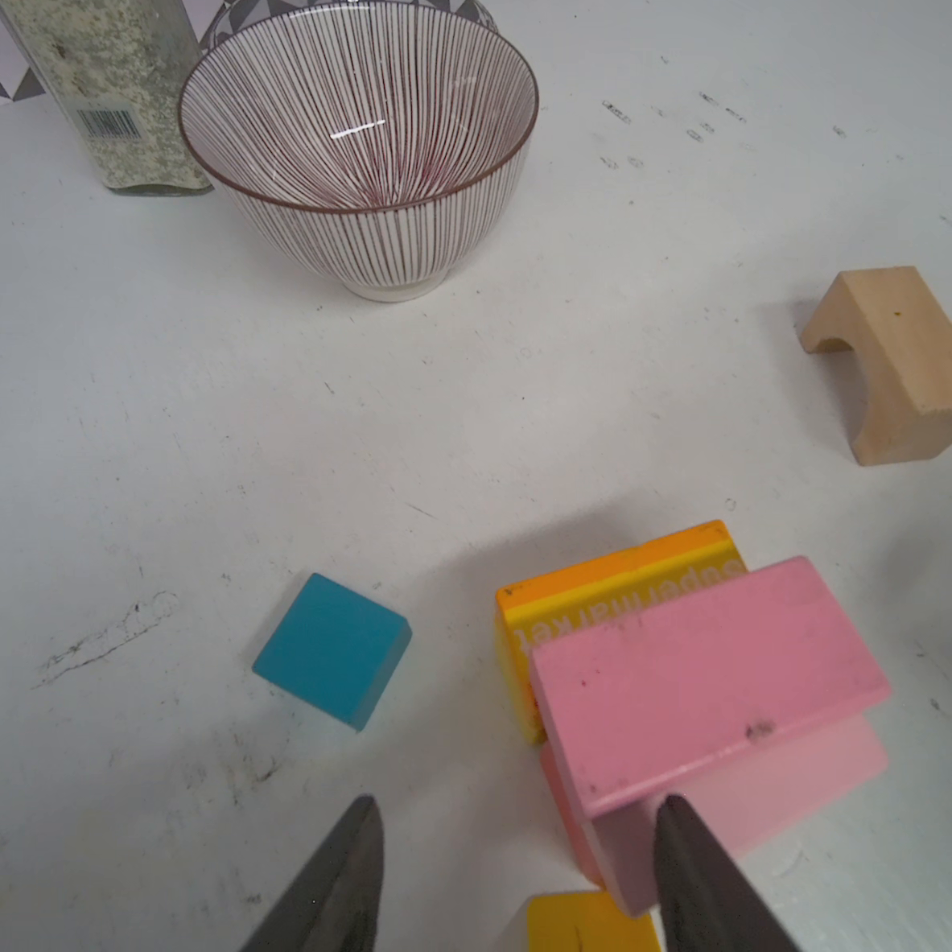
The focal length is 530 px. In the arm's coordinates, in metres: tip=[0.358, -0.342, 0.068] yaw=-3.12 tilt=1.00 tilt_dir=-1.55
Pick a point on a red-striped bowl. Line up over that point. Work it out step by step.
Red-striped bowl: pixel (358, 146)
Going straight down, the gripper lands at: (505, 837)
Error right in the picture ≈ -0.061 m
Error up in the picture ≈ 0.233 m
Picture right, in the arm's axes = (cos(yaw), sin(yaw)) = (cos(-3.12), sin(-3.12)) = (-1.000, -0.022)
Picture up, in the arm's axes = (-sin(yaw), cos(yaw)) = (0.022, -1.000)
Move = error right × picture right + error up × picture up = -0.061 × (-1.000, -0.022) + 0.233 × (0.022, -1.000) = (0.066, -0.232) m
Goal = tip + move = (0.358, -0.342) + (0.066, -0.232) = (0.424, -0.574) m
Length of the move = √(0.066² + (-0.232)²) = 0.241 m
Lined up before moving (within 0.02 m)? 0.241 ≥ 0.02, so no
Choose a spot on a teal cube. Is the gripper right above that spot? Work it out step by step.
Teal cube: pixel (334, 647)
Going straight down, the gripper lands at: (505, 837)
Error right in the picture ≈ -0.045 m
Error up in the picture ≈ 0.040 m
Picture right, in the arm's axes = (cos(yaw), sin(yaw)) = (cos(-3.12), sin(-3.12)) = (-1.000, -0.022)
Picture up, in the arm's axes = (-sin(yaw), cos(yaw)) = (0.022, -1.000)
Move = error right × picture right + error up × picture up = -0.045 × (-1.000, -0.022) + 0.040 × (0.022, -1.000) = (0.046, -0.039) m
Goal = tip + move = (0.358, -0.342) + (0.046, -0.039) = (0.404, -0.381) m
Length of the move = √(0.046² + (-0.039)²) = 0.060 m
Lined up (within 0.02 m)? 0.060 ≥ 0.02, so no
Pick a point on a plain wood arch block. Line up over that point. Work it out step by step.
Plain wood arch block: pixel (897, 363)
Going straight down, the gripper lands at: (505, 837)
Error right in the picture ≈ 0.126 m
Error up in the picture ≈ 0.124 m
Picture right, in the arm's axes = (cos(yaw), sin(yaw)) = (cos(-3.12), sin(-3.12)) = (-1.000, -0.022)
Picture up, in the arm's axes = (-sin(yaw), cos(yaw)) = (0.022, -1.000)
Move = error right × picture right + error up × picture up = 0.126 × (-1.000, -0.022) + 0.124 × (0.022, -1.000) = (-0.123, -0.127) m
Goal = tip + move = (0.358, -0.342) + (-0.123, -0.127) = (0.235, -0.469) m
Length of the move = √((-0.123)² + (-0.127)²) = 0.177 m
Lined up before moving (within 0.02 m)? 0.177 ≥ 0.02, so no
